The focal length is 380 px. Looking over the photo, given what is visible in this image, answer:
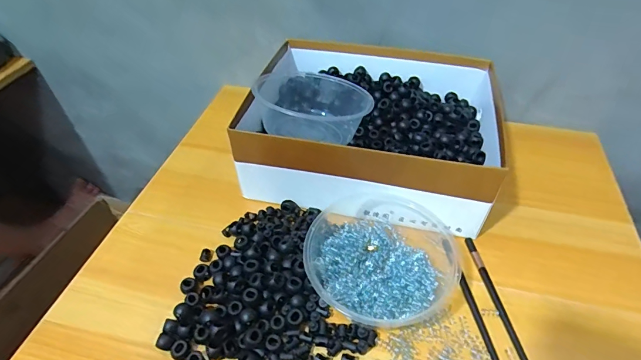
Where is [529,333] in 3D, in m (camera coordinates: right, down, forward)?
(0.197, 0.145, 0.362)

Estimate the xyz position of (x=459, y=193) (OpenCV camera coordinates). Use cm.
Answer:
(14.4, 1.4, 39.9)

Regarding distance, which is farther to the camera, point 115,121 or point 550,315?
point 115,121

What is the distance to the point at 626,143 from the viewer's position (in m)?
0.580

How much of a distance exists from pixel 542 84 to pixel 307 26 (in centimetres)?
35.3

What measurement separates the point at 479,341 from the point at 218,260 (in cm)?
27.2

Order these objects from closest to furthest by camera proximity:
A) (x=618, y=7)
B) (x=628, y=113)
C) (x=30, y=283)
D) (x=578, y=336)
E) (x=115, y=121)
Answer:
(x=578, y=336)
(x=618, y=7)
(x=628, y=113)
(x=30, y=283)
(x=115, y=121)

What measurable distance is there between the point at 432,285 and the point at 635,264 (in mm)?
239

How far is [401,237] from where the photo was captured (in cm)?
42.6

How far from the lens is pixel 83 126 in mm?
874

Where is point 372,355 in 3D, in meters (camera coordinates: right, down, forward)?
(0.047, 0.160, 0.350)

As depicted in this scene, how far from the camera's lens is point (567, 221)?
0.462 m

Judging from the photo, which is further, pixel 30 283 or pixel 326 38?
pixel 30 283

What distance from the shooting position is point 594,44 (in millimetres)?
523

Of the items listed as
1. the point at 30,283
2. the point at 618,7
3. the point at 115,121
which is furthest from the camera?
the point at 115,121

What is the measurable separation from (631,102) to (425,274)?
1.415 feet

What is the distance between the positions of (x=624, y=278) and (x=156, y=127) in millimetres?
880

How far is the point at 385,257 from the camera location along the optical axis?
1.306ft

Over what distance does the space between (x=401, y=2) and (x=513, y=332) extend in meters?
0.419

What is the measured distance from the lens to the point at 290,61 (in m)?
0.571

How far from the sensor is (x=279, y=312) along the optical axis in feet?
1.219

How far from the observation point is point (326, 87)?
1.734ft
